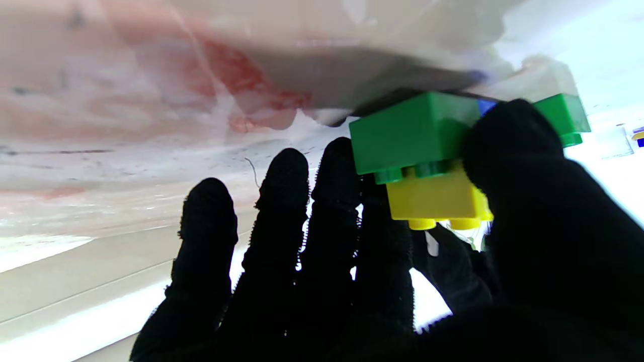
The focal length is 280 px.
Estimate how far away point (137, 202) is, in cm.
17.7
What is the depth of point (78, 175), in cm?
10.1
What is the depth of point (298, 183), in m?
0.102
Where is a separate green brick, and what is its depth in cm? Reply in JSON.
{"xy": [408, 136], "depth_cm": 8.1}
